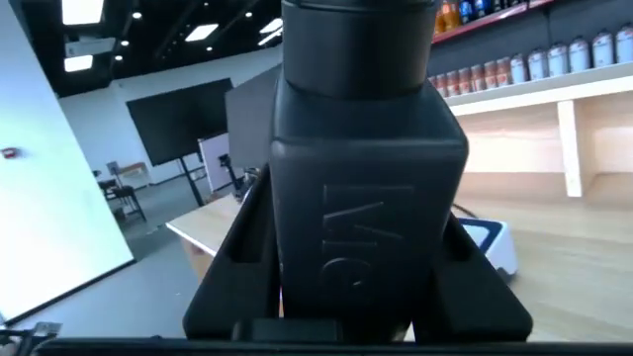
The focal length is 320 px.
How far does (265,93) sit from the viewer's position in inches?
38.24
